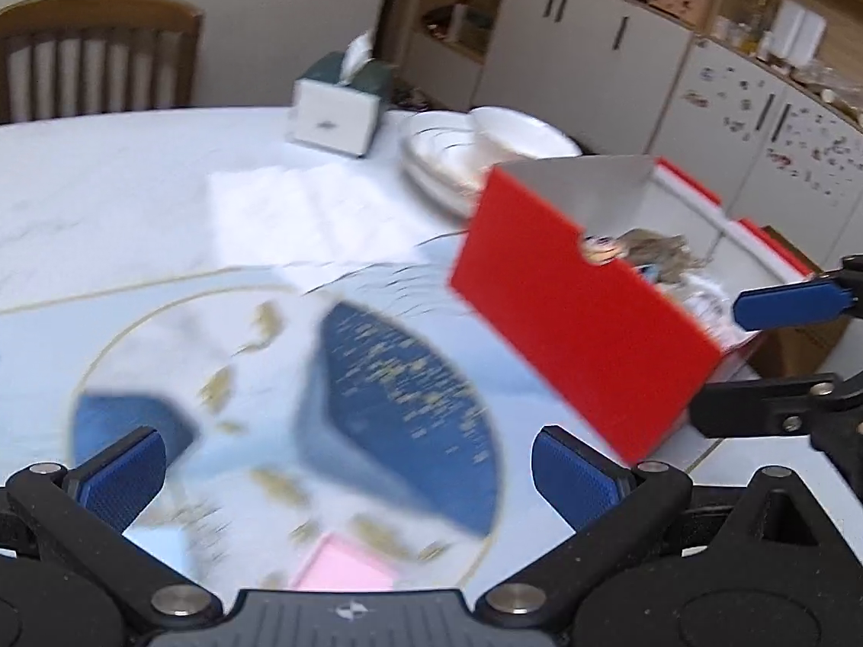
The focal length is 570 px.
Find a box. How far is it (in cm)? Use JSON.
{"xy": [332, 116], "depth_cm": 57.6}
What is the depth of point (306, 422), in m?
0.318
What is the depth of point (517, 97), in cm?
247.0
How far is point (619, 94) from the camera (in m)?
1.998
